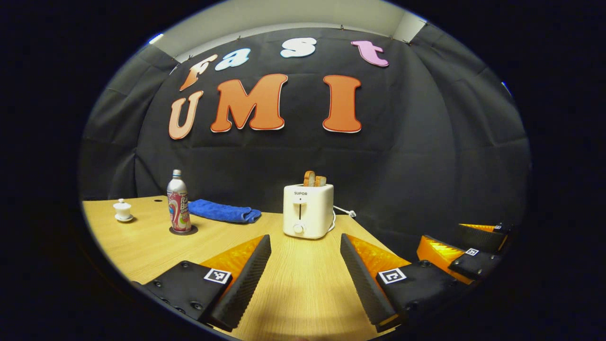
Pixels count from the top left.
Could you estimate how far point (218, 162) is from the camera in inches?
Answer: 25.8 in
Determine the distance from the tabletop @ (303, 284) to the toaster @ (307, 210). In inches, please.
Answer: 9.1 in
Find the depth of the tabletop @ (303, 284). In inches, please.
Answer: 8.4 in
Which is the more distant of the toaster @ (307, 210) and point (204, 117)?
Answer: Point (204, 117)
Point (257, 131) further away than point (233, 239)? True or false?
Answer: True
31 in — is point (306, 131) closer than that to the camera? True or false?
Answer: True
